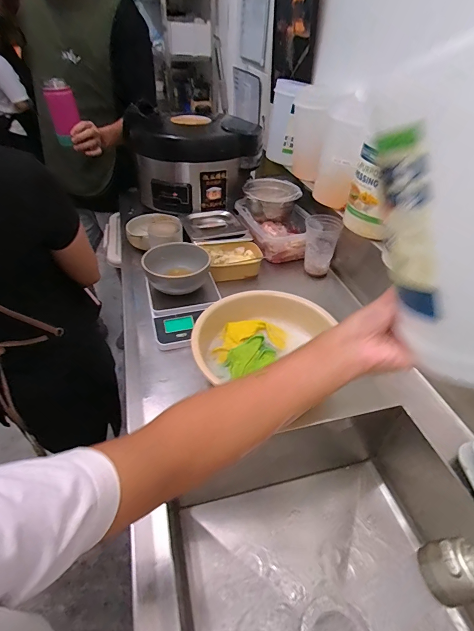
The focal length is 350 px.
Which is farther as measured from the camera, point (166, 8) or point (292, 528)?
point (166, 8)

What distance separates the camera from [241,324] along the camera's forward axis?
2.323 ft

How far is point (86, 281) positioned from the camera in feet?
2.536

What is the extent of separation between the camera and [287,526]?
658 mm

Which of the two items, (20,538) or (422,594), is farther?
(422,594)

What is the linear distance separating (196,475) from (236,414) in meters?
0.065

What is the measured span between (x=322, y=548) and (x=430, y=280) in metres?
0.592

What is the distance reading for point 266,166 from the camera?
1.645 meters

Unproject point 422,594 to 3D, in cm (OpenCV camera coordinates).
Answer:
(30.8, 46.3, 57.5)

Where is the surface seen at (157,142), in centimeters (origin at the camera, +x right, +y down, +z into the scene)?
(-26.6, -57.7, 115.6)

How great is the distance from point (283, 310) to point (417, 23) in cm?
89.1

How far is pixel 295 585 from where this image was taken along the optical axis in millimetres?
592

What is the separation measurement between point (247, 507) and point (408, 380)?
1.301ft

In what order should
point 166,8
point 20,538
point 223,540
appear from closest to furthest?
point 20,538 → point 223,540 → point 166,8

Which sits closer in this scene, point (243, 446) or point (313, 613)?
point (243, 446)

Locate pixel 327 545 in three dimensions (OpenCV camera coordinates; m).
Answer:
(0.166, 0.424, 0.638)

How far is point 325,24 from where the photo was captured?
112.0cm

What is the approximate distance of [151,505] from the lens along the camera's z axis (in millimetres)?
306

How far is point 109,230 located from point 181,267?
595 millimetres

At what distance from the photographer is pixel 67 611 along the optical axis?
43.34 inches

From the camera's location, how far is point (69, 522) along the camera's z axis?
0.222m

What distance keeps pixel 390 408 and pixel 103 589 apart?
3.779 ft

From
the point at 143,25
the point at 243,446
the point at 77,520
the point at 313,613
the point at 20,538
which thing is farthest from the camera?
the point at 143,25
